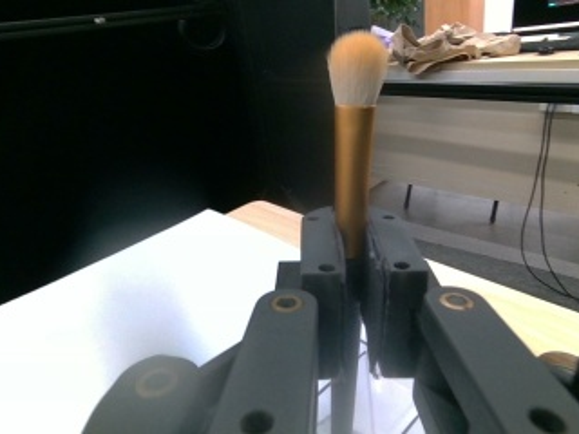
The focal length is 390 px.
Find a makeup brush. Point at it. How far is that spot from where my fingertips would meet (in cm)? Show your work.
Where the fingertips would meet: pixel (343, 239), depth ≈ 11.2 cm
Makeup brush: pixel (355, 136), depth ≈ 8.8 cm
Ahead = object depth - fingertip depth = 8.8 - 11.2 = -2.4 cm
Right of the fingertips ≈ 0.1 cm
Down from the fingertips ≈ -2.4 cm
Straight-line distance = √(ahead² + right² + down²) = √((-2.4)² + 0.1² + (-2.4)²) = 3.4 cm
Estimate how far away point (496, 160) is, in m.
1.367
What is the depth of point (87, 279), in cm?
52.7
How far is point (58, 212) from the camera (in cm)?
113.6
